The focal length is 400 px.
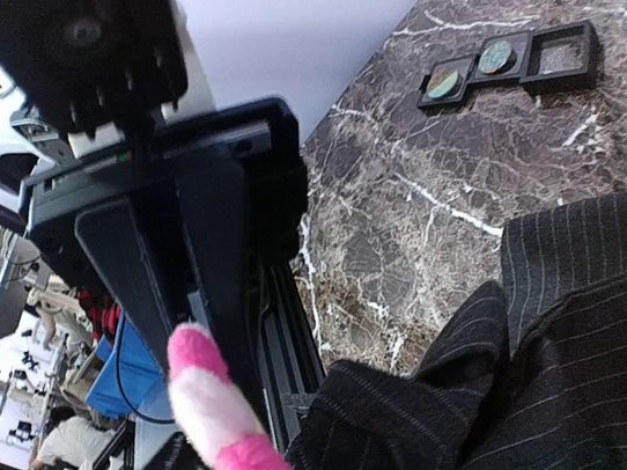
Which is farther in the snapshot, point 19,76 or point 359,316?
point 359,316

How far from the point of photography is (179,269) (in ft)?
0.39

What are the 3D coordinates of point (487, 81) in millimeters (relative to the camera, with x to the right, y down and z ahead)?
(178, -155, 356)

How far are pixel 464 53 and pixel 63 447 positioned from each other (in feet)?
9.32

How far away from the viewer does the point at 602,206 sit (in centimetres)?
20.4

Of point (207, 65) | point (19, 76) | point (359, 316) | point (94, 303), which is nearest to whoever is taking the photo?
point (19, 76)

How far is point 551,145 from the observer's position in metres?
0.28

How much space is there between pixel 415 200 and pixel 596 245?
0.20 meters

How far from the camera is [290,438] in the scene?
363 mm

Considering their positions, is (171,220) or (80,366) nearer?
(171,220)

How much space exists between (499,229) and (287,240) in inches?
8.10

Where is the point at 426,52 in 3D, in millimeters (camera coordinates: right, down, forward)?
(154, -245, 484)

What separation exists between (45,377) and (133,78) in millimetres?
3678

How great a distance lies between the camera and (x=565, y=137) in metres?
0.27

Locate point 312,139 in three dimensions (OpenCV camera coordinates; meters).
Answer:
(0.000, -0.157, 0.643)

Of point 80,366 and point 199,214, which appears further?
point 80,366

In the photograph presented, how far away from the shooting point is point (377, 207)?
1.402 feet

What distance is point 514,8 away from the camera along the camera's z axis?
0.37m

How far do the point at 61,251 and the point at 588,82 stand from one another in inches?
14.50

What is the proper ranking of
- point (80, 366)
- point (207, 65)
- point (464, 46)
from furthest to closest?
1. point (80, 366)
2. point (207, 65)
3. point (464, 46)

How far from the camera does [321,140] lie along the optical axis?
2.025 ft

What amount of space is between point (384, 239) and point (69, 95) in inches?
13.82

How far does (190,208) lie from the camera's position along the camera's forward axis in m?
0.11
